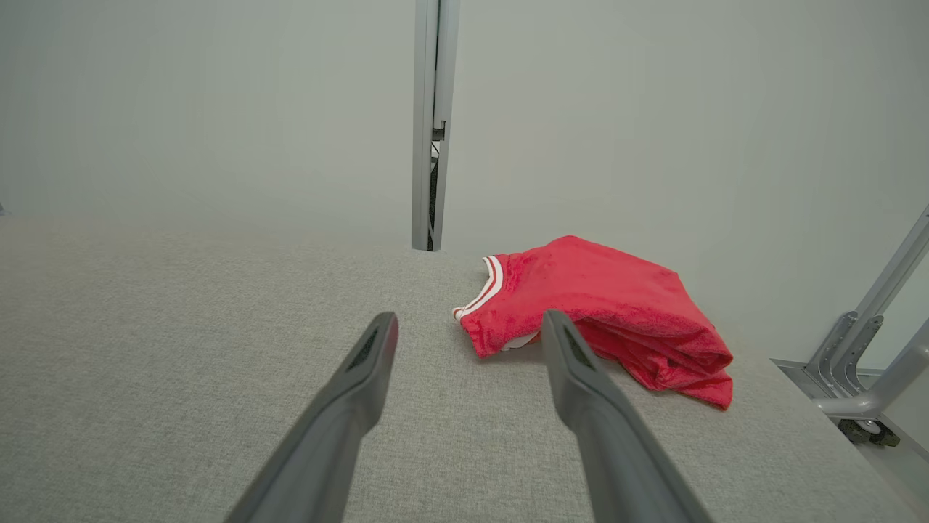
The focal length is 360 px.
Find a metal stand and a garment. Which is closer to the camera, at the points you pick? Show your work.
Metal stand: at (844, 360), depth ≈ 81.6 cm
Garment: at (602, 305), depth ≈ 26.2 cm
Comparison: 26.2 < 81.6
Closer to the camera: garment
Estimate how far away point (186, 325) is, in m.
0.284
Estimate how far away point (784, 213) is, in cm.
71.0
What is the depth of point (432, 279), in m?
0.402
